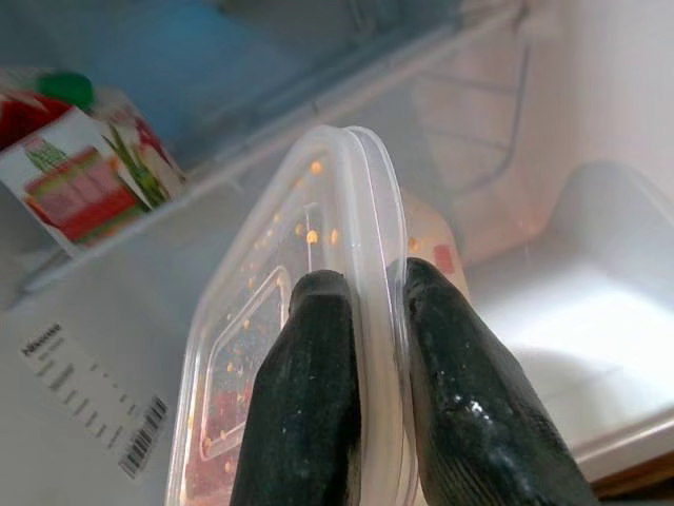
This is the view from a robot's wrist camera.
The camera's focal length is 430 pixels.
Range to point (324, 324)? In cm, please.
7.0 centimetres
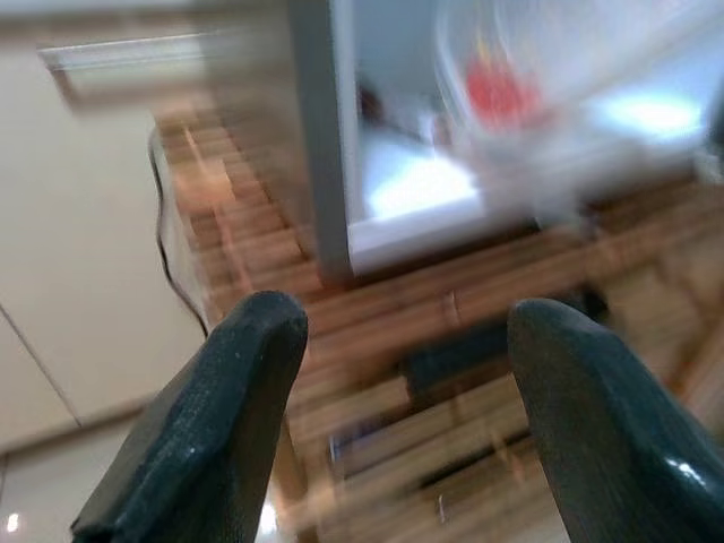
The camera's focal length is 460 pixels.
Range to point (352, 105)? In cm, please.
26.6 centimetres
